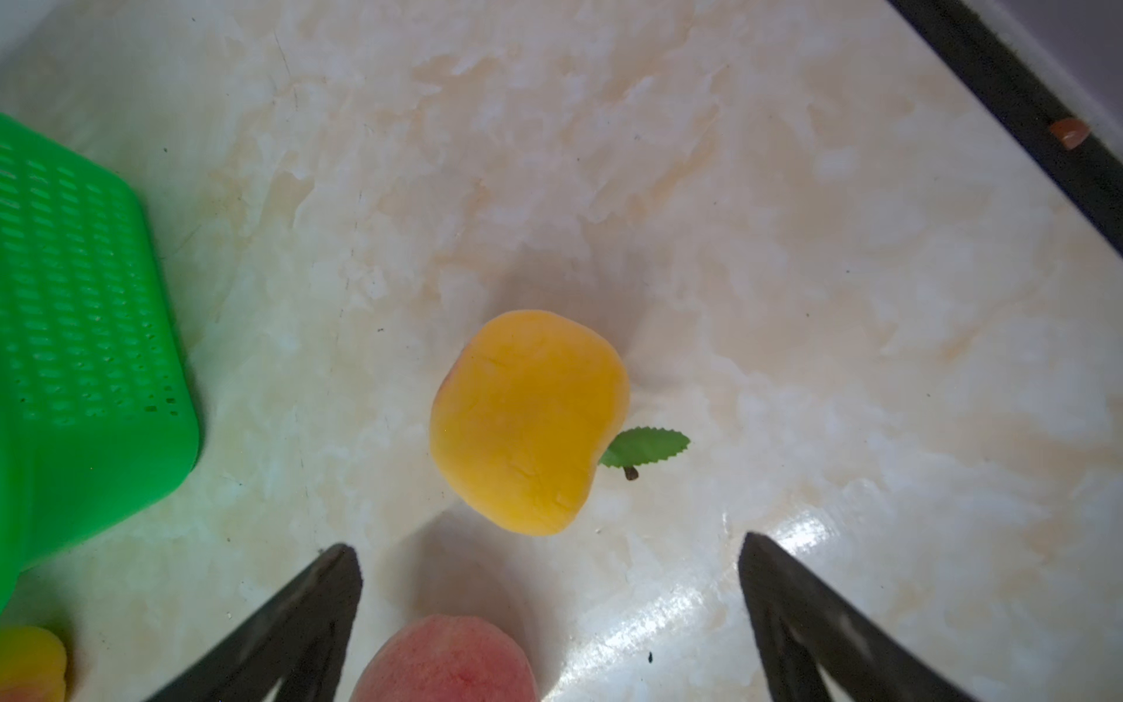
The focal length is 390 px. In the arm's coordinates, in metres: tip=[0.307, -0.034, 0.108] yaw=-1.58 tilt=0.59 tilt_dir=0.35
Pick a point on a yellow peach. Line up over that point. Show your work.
Yellow peach: pixel (532, 396)
Spot straight below the gripper: (576, 516)
Gap right in the image: about -0.013 m
Gap up in the image: about 0.036 m
Image right, in the arm's axes = (cos(yaw), sin(yaw)) = (cos(-1.58), sin(-1.58)) = (-0.009, -1.000)
Image up, in the arm's axes = (-sin(yaw), cos(yaw)) = (1.000, -0.009)
Move = gap right * image right + gap up * image up = -0.013 * (-0.009, -1.000) + 0.036 * (1.000, -0.009) = (0.036, 0.013) m
New position = tip + move = (0.307, -0.034) + (0.036, 0.013) = (0.343, -0.021) m
Distance to move = sqrt(0.036^2 + 0.013^2) = 0.038 m
Lined up before moving (within 0.02 m)? 0.038 >= 0.02, so no
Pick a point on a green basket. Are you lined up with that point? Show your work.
Green basket: pixel (99, 425)
Spot straight below the gripper: (576, 516)
Gap right in the image: about -0.221 m
Gap up in the image: about 0.019 m
Image right, in the arm's axes = (cos(yaw), sin(yaw)) = (cos(-1.58), sin(-1.58)) = (-0.009, -1.000)
Image up, in the arm's axes = (-sin(yaw), cos(yaw)) = (1.000, -0.009)
Move = gap right * image right + gap up * image up = -0.221 * (-0.009, -1.000) + 0.019 * (1.000, -0.009) = (0.021, 0.221) m
New position = tip + move = (0.307, -0.034) + (0.021, 0.221) = (0.328, 0.187) m
Distance to move = sqrt(0.021^2 + 0.221^2) = 0.222 m
Lined up (within 0.02 m)? 0.222 >= 0.02, so no
